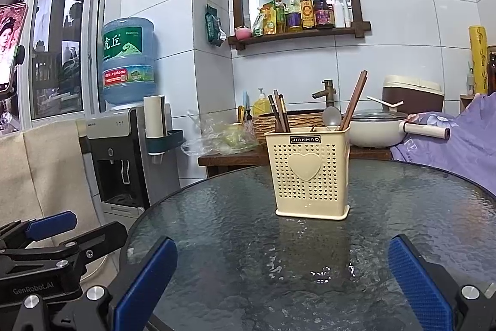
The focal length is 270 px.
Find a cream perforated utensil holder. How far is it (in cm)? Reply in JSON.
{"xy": [308, 159], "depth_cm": 44.1}
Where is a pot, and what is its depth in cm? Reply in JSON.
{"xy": [378, 130], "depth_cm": 92.0}
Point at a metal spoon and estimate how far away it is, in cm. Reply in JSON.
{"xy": [330, 114], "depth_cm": 47.2}
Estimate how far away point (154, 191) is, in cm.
104.6
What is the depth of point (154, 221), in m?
0.496
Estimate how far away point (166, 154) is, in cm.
113.5
